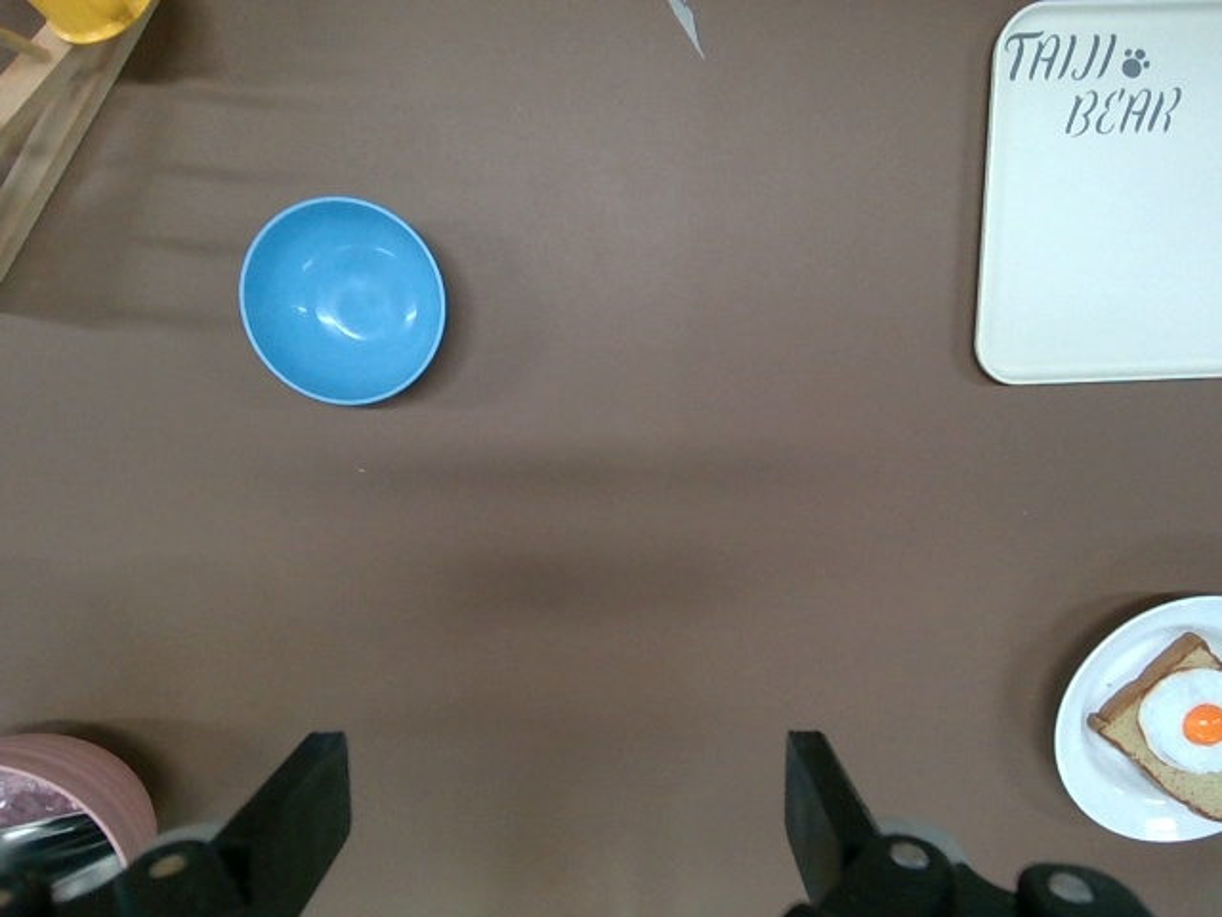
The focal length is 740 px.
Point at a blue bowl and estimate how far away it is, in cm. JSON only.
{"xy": [340, 295], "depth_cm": 52.9}
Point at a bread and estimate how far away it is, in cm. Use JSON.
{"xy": [1169, 660], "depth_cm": 59.6}
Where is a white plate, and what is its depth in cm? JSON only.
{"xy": [1104, 782], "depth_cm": 62.4}
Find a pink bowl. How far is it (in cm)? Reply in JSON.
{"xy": [79, 768], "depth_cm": 54.4}
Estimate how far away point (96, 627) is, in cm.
58.3
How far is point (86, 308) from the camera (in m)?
0.536
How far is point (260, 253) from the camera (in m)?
0.487
